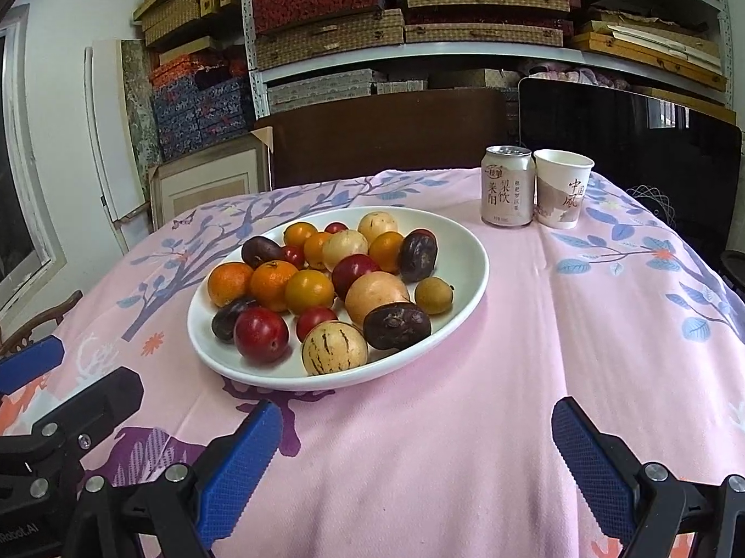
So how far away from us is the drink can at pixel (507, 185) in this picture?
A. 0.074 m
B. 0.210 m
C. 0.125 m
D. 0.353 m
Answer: D
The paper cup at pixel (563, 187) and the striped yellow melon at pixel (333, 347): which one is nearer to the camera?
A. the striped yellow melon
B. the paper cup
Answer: A
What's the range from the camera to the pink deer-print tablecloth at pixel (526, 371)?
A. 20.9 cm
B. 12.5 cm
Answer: A
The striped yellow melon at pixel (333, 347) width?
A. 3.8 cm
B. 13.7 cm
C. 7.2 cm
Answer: A
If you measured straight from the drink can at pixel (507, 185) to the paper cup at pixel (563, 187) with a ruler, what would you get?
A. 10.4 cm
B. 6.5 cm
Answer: B
